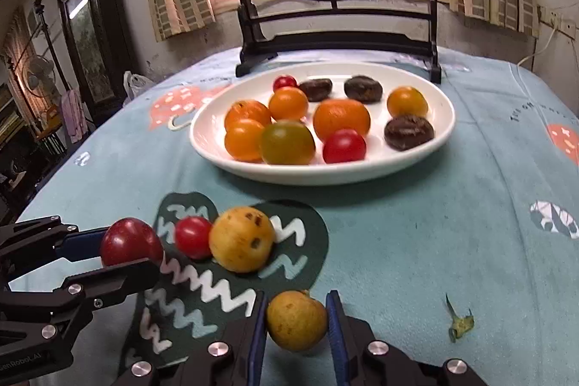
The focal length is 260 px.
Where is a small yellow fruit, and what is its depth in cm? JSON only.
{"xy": [297, 320], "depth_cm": 10.2}
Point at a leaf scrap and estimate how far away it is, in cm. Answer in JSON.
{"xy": [459, 321], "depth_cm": 11.1}
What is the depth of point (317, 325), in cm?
10.5
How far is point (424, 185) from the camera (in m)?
0.18
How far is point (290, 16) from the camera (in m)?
0.36
